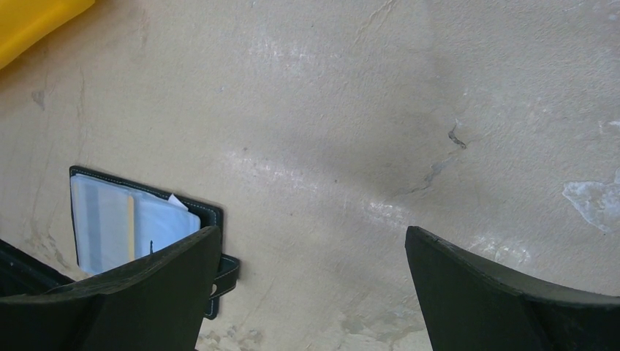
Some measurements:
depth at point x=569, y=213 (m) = 0.17
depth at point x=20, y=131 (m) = 0.30
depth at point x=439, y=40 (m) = 0.17
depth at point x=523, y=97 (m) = 0.16
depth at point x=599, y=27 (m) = 0.15
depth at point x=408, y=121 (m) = 0.18
